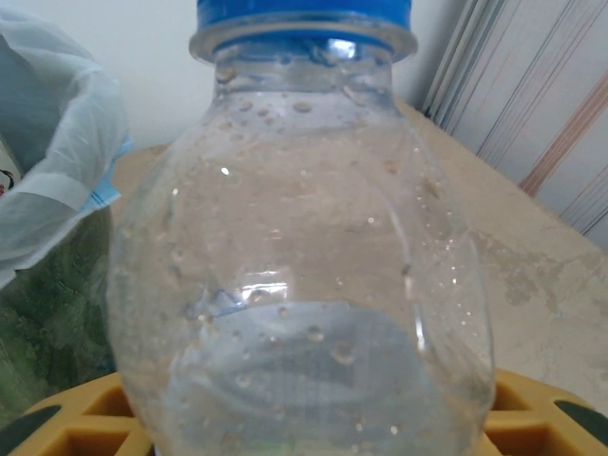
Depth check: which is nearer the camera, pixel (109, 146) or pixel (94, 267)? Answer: pixel (109, 146)
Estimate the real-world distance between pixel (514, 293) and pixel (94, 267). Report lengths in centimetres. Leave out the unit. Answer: 47.8
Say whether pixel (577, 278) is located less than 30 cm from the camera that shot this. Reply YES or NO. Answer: NO
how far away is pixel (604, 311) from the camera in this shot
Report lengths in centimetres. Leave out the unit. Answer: 47.4
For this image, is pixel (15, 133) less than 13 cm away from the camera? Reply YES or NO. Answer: NO
